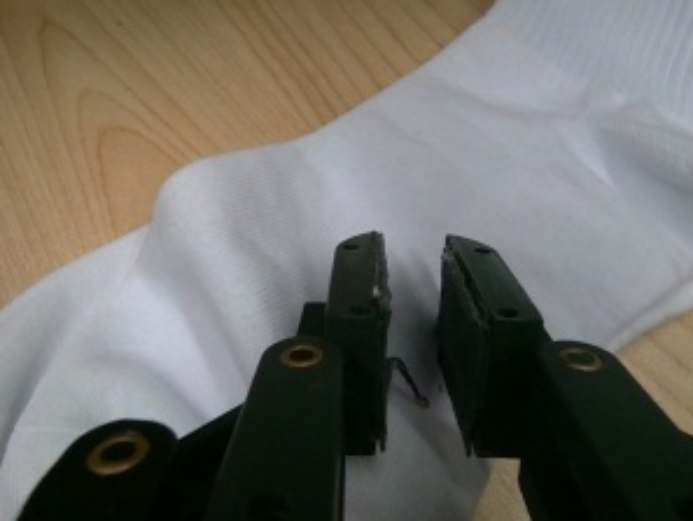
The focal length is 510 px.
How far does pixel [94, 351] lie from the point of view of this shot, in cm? I'd estimate 11 centimetres.
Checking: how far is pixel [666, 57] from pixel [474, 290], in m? About 0.12 metres, straight-line.
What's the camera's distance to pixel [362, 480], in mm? It's 85 millimetres away.
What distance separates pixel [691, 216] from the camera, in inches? Approximately 5 inches.
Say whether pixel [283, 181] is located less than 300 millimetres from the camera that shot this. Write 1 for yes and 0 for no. 1
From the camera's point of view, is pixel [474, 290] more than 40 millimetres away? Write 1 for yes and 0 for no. 1
